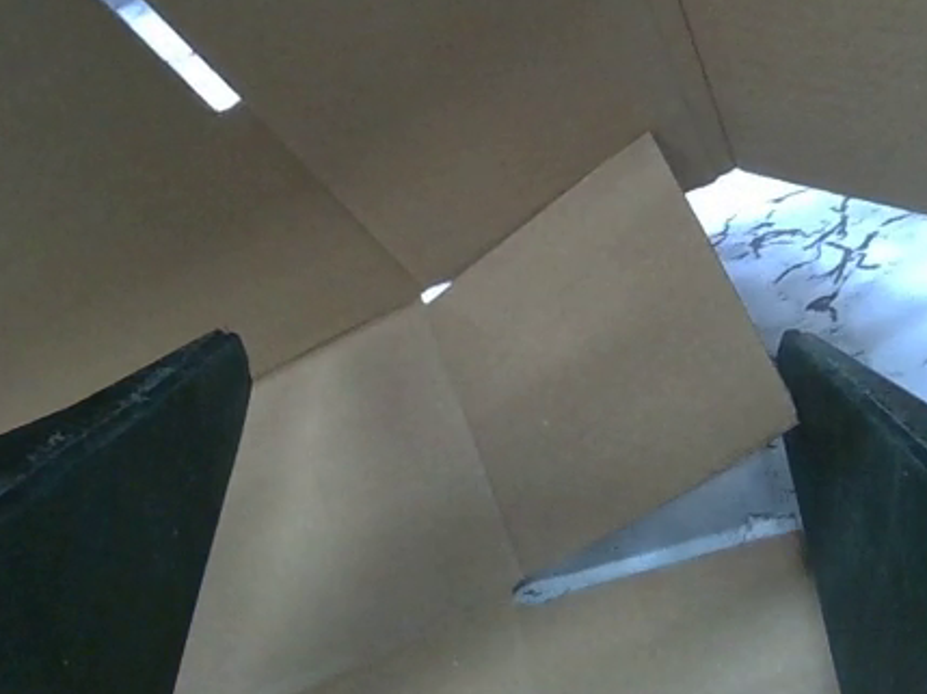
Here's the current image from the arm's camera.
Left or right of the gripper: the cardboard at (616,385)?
right

